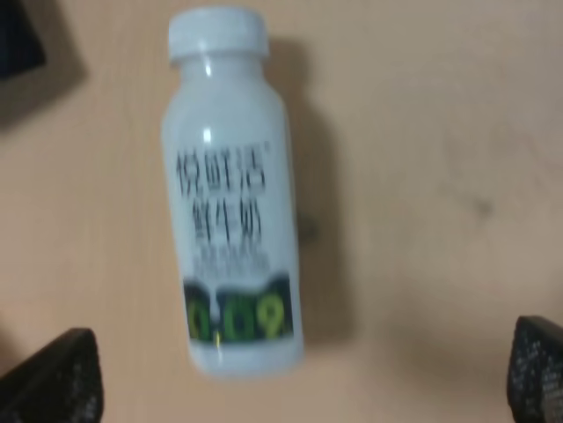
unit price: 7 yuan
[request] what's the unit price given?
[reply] The unit price is 7 yuan.
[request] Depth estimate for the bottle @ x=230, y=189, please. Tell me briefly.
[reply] The depth of the bottle @ x=230, y=189 is 0.205m.
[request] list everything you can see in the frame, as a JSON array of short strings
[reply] ["white bottle with a label", "tan tabletop", "dark gripper fingertip at lower left", "dark gripper fingertip at lower right", "black object at upper left"]
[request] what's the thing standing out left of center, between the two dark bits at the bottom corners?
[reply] a white milk bottle
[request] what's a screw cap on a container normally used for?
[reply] It seals the container so the contents don't spill, and it can be twisted off to open it.
